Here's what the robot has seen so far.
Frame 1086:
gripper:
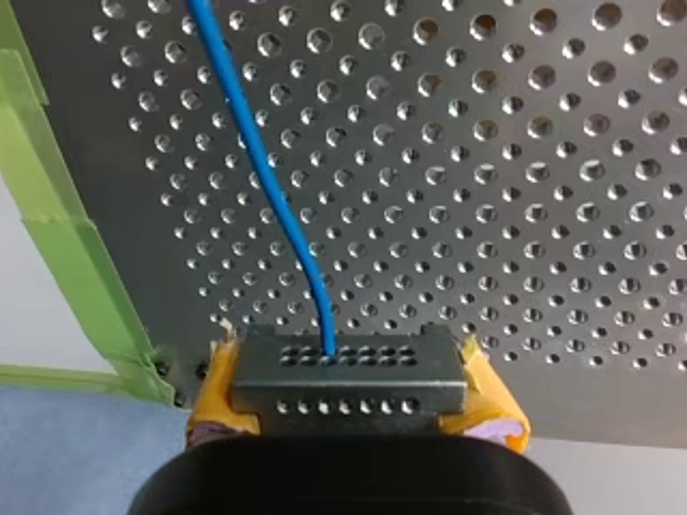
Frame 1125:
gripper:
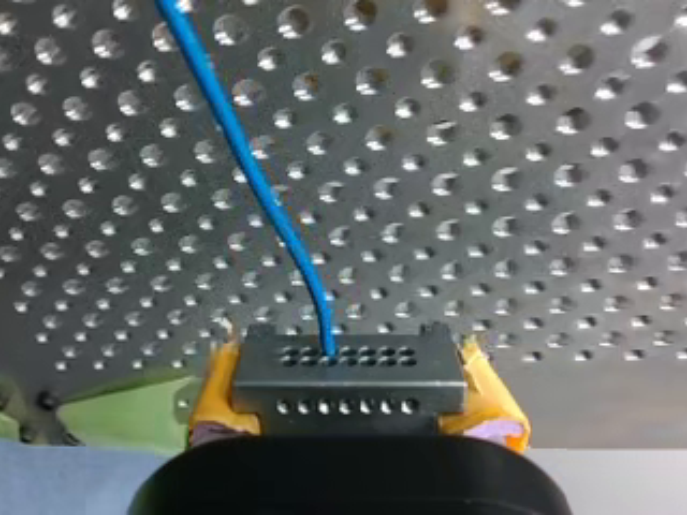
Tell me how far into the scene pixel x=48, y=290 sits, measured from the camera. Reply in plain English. Its depth is about 0.280 metres.
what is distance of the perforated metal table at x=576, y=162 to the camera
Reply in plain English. 0.213 metres from the camera.
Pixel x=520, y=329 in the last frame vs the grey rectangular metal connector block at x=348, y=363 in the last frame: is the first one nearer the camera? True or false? false
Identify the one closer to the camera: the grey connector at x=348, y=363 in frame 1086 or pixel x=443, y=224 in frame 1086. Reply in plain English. Should be the grey connector at x=348, y=363 in frame 1086.
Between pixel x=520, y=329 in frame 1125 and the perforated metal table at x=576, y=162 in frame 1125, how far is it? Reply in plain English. Estimated: 0.079 metres.
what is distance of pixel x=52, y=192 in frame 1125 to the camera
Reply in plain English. Depth: 0.243 metres.
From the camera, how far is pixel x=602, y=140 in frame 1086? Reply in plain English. It's 0.247 metres away.
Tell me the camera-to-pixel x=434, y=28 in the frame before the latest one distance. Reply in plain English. Somewhere near 0.233 metres.
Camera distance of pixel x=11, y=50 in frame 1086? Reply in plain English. About 0.277 metres.
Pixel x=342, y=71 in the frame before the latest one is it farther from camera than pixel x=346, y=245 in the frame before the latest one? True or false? false
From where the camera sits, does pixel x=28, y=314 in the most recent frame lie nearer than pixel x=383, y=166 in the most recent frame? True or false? false
